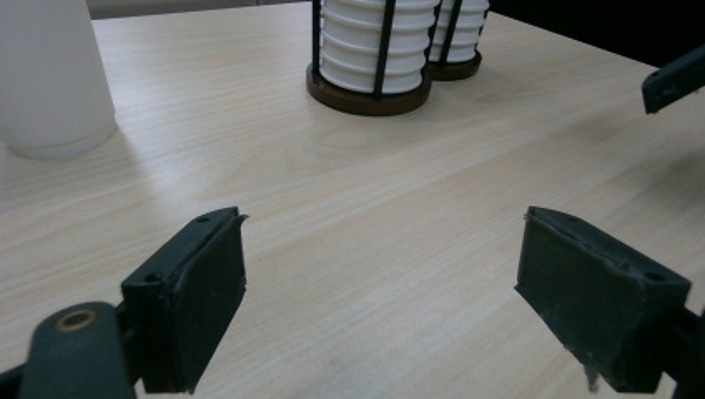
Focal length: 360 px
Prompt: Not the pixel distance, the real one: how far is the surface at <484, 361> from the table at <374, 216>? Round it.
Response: 3 inches.

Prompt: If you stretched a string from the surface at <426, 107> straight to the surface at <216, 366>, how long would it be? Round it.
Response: 10 inches.

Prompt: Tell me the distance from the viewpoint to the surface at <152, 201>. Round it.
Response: 8 inches.

